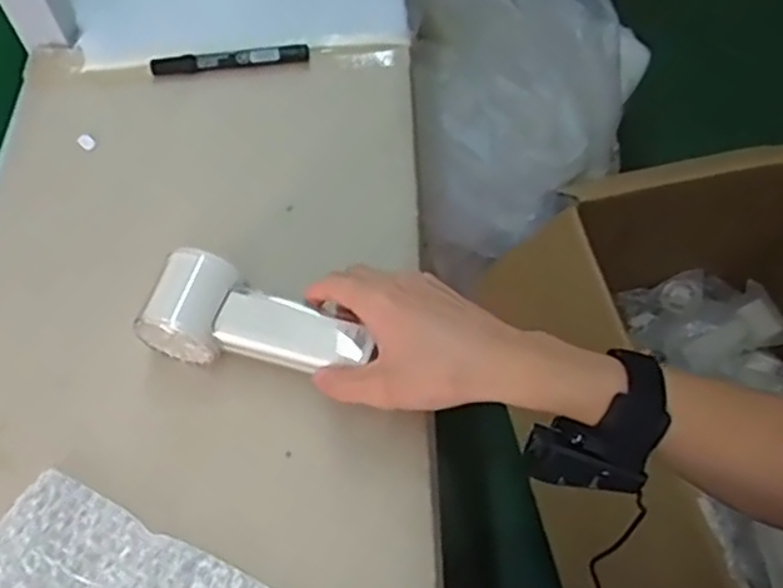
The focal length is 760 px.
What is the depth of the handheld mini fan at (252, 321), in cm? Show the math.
Endpoints: (164, 265), (367, 363)
Physical span ≈ 14.4 cm
Span in the image = √((367 - 164)² + (363 - 265)²) = 225 px
Depth = focal length · physical span / span in the image = 760 · 14.4 / 225 = 48.6 cm
